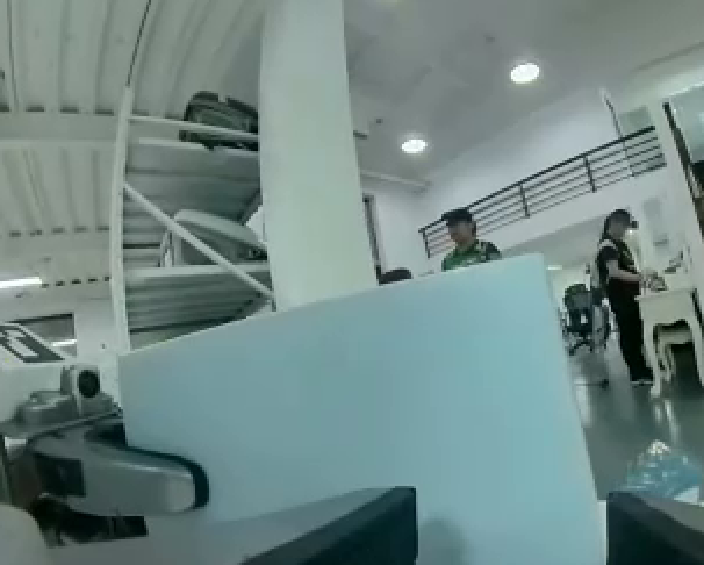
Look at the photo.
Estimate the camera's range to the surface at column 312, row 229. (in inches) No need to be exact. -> approx. 43 inches
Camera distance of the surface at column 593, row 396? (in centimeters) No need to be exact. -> approx. 232 centimeters
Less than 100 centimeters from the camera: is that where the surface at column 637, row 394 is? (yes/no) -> no
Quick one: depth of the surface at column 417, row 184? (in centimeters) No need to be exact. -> approx. 909 centimeters
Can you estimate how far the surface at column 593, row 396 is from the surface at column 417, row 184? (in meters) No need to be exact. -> approx. 7.63 meters
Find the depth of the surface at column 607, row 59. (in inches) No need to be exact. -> approx. 187 inches
